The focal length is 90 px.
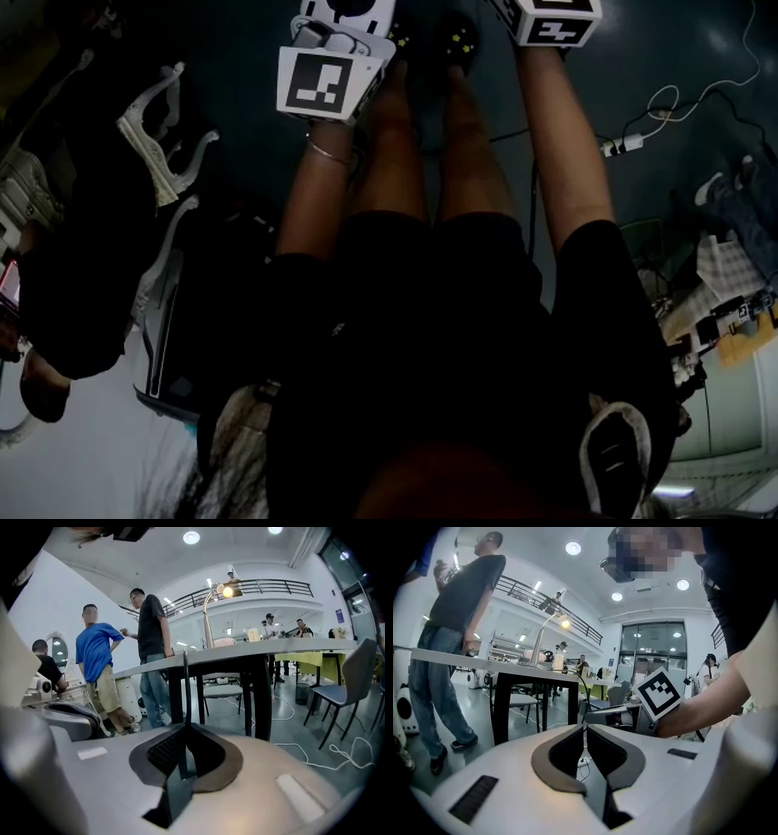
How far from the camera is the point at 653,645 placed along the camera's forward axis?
3804mm

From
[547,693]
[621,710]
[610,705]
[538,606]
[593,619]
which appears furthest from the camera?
[593,619]

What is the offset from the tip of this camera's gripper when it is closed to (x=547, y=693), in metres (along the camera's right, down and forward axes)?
(-0.325, 0.051, 0.613)

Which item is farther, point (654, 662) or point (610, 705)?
point (654, 662)

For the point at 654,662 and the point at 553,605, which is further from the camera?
the point at 654,662

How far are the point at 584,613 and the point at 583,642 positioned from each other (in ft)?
5.801

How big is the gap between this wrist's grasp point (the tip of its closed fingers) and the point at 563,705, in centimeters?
219.2

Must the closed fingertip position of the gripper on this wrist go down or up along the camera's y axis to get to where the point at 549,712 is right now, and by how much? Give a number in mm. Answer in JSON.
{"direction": "down", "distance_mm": 545}

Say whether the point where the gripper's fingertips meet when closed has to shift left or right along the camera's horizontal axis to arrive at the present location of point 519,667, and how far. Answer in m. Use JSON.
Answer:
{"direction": "left", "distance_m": 0.114}

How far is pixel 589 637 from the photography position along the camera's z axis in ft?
15.776

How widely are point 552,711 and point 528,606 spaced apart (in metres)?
3.257

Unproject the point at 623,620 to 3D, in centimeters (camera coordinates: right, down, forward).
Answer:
(225.8, -356.3, 457.6)

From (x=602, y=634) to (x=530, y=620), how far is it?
4.383 metres

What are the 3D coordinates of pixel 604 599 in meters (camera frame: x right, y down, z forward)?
(1.138, -4.717, 4.182)

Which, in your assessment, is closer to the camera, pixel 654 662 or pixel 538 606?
pixel 538 606

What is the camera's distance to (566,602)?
3458 mm

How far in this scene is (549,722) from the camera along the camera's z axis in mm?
1256

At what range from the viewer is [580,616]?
163.25 inches

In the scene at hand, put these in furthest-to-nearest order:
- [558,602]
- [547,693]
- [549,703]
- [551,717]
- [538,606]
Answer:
[558,602], [538,606], [549,703], [551,717], [547,693]

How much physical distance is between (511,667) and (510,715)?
1518 millimetres

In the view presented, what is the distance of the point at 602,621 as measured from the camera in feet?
17.369

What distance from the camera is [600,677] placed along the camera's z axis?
5143 mm

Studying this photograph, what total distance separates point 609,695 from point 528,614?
133.71 inches

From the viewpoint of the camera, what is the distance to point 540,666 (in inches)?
16.93

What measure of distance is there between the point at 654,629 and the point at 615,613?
2465 mm

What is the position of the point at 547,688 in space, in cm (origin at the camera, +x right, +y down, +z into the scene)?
(-31.2, 5.8, 71.6)

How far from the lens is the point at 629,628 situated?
4715mm
